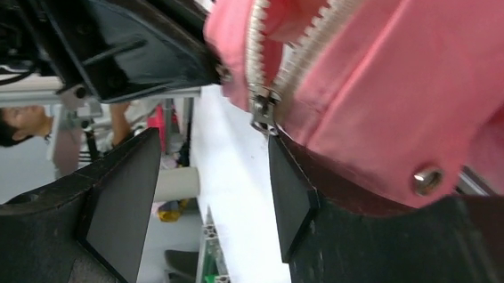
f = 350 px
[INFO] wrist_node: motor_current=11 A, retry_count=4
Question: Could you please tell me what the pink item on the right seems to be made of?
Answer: It seems to be made of a soft fabric or leather-like material.

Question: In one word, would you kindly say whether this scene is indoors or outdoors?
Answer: Indoors

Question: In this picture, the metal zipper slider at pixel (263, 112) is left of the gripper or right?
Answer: The metal zipper slider at pixel (263, 112)? right.

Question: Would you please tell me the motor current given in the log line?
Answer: The motor current in the log line is 11 A.

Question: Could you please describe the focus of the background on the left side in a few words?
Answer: Somewhat blurry and soft

